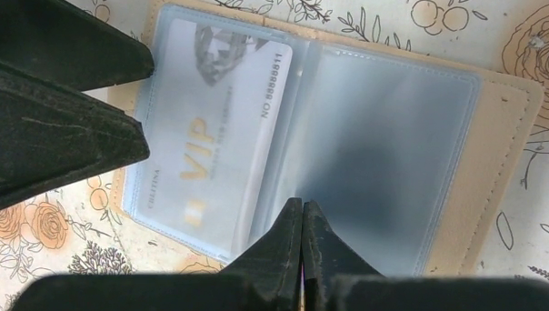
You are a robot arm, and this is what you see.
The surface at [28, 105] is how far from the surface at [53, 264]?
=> 164 mm
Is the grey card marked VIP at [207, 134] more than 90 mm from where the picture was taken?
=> Yes
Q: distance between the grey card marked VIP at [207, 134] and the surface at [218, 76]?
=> 24 mm
